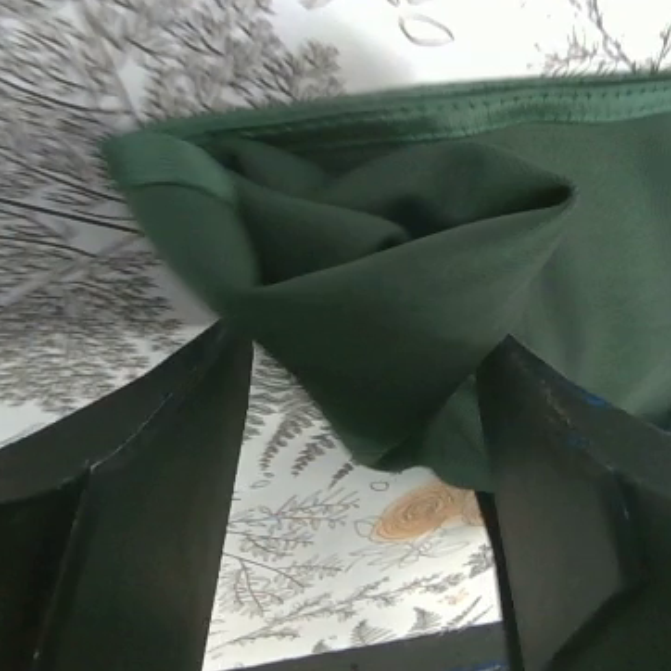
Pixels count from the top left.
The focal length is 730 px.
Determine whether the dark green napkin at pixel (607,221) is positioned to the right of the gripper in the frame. Yes.
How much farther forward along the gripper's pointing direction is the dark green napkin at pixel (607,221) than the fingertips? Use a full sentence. The forward distance from the fingertips along the gripper's axis to the dark green napkin at pixel (607,221) is 0.041 m.
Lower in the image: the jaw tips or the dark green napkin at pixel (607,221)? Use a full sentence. In the image, the jaw tips appear lower than the dark green napkin at pixel (607,221).
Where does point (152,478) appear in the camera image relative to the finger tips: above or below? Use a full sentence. Point (152,478) appears below the finger tips in the camera image.
